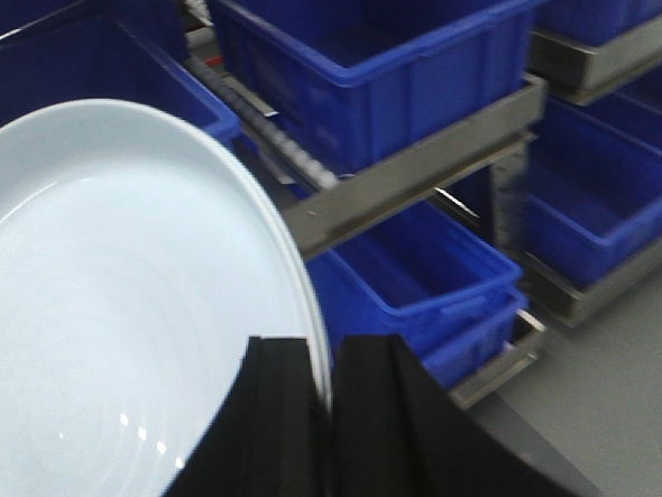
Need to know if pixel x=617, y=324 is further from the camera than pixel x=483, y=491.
yes
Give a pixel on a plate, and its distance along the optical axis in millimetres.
x=109, y=311, 195 millimeters
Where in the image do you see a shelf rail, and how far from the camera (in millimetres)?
x=412, y=182, 821 millimeters
